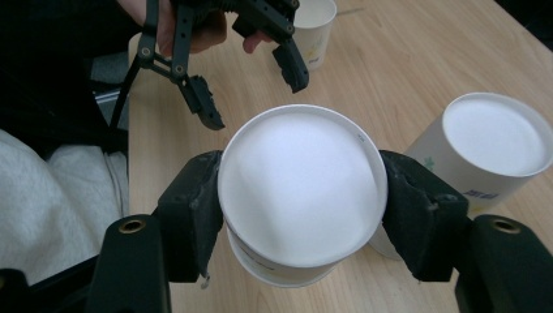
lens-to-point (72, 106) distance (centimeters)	41.3
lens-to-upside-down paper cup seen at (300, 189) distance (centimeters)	9.0
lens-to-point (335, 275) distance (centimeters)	27.8
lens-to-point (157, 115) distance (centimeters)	39.2
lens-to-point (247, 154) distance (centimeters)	9.4
